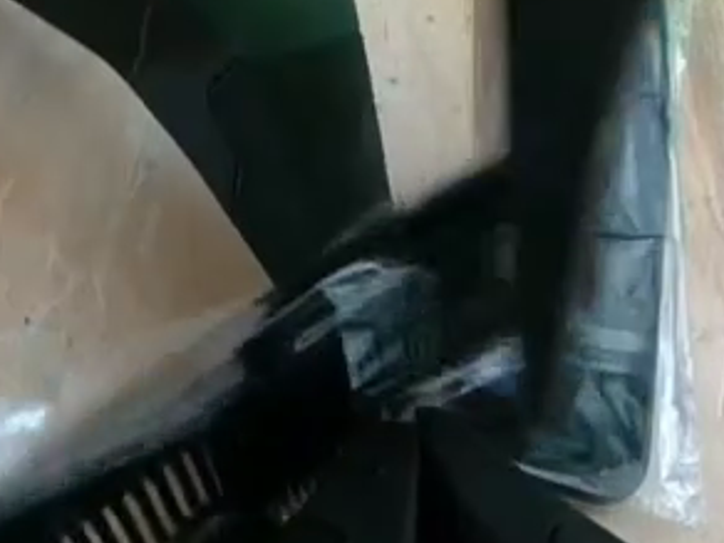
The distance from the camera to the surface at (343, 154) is 4.0 inches.
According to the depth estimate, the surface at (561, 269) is 3.8 inches from the camera.
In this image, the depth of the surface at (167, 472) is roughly 3.6 inches.
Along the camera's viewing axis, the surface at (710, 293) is 4.6 inches out.
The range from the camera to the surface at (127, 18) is 3.5 inches.
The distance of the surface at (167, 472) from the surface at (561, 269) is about 2.0 inches.
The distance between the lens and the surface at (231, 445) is 3.7 inches.
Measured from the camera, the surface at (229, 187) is 3.8 inches away.
